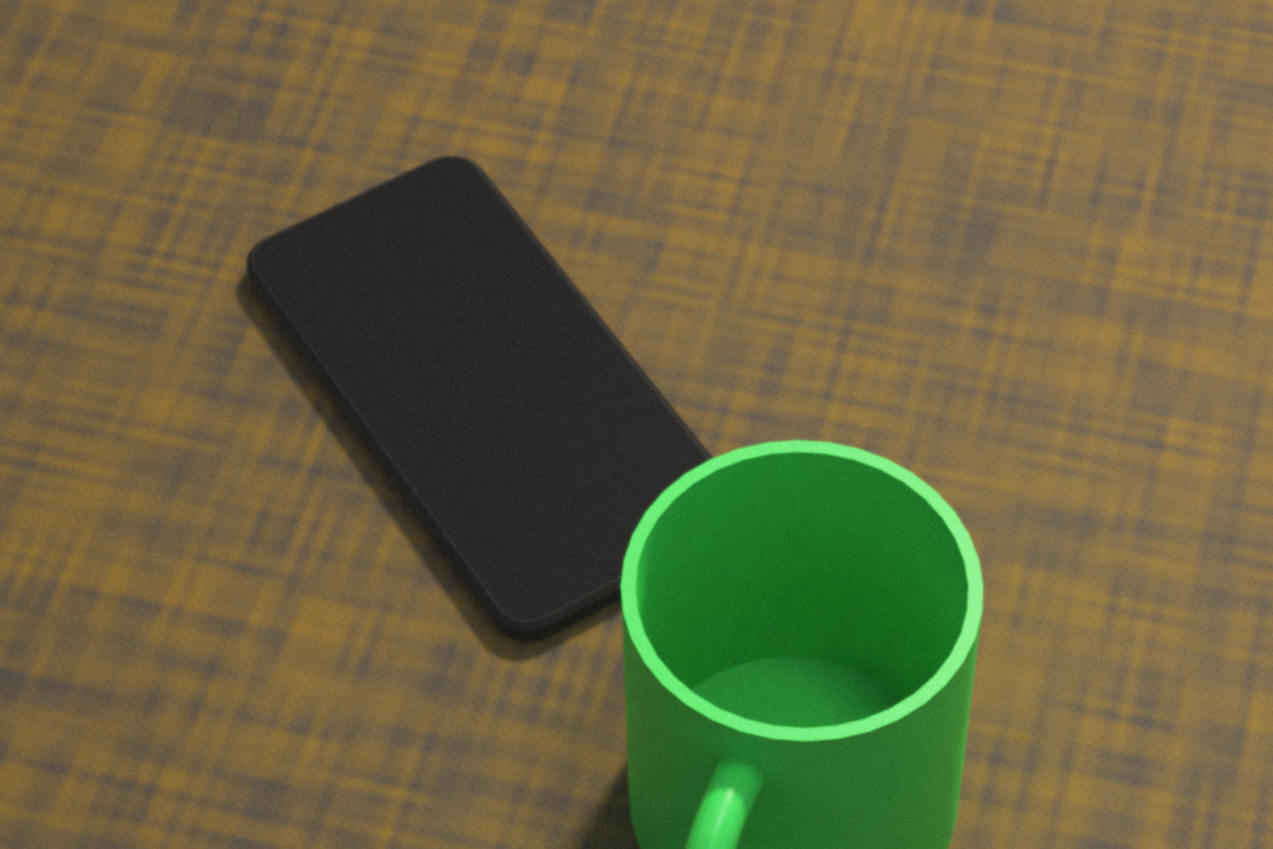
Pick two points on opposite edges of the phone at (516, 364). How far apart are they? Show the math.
Physical size ≈ 7.0 cm
Endpoints: (379, 464), (594, 309)
Size in the image = √((594 - 379)² + (464 - 309)²) = 265 px
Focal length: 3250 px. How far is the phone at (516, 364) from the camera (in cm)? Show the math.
Distance from the camera = focal length × physical size / size in the image = 3250 × 7.0 / 265 = 85.8 cm
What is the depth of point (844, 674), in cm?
77.0
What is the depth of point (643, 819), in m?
0.73
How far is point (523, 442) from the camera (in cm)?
80.7
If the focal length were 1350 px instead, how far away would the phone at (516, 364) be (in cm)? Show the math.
Distance from the camera = focal length × physical size / size in the image = 1350 × 7.0 / 265 = 35.7 cm
